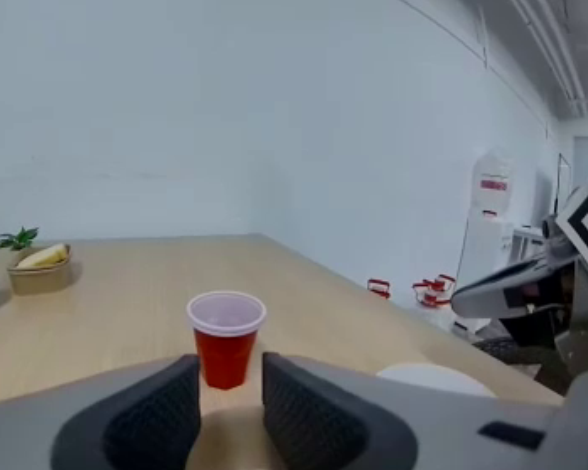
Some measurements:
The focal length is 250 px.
Q: I'm trying to figure out if the point at (361, 309) or the point at (154, 405) is closer to the camera. Which?
A: the point at (154, 405)
Q: If I'm looking through this camera, how far away is the point at (191, 123)? Answer in cm.
A: approx. 81 centimetres
Q: Which is farther away in this picture, the point at (288, 295) or the point at (428, 162)?
A: the point at (428, 162)
